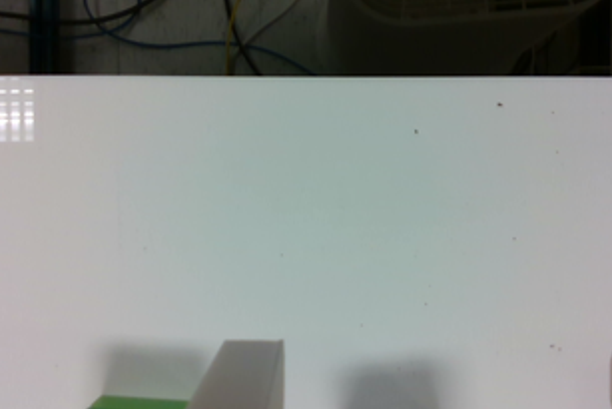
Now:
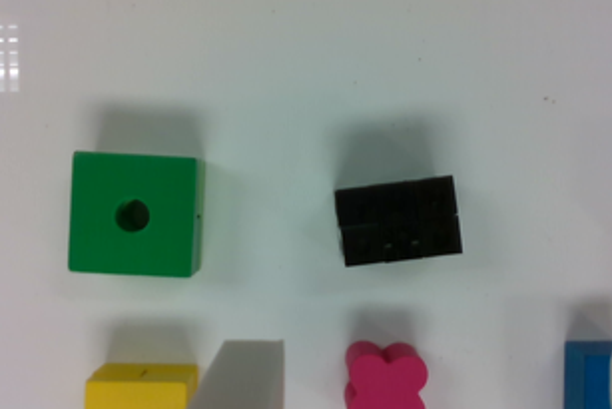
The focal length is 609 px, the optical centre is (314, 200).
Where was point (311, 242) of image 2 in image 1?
out of view
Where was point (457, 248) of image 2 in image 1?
out of view
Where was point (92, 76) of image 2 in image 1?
[102, 318]
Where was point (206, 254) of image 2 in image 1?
out of view
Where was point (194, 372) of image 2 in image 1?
out of view
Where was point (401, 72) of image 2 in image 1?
[407, 316]
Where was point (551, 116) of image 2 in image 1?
[556, 363]
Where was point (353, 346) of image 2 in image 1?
out of view
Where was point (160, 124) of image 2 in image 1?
[168, 365]
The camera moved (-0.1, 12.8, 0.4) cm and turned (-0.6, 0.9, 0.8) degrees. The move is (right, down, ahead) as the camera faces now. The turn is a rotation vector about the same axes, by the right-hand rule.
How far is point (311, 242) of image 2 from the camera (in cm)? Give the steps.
In image 1: out of view, so can't triangulate
Depth by eye ≈ 33.4 cm
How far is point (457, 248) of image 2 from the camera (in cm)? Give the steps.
In image 1: out of view, so can't triangulate
Depth by eye ≈ 29.9 cm
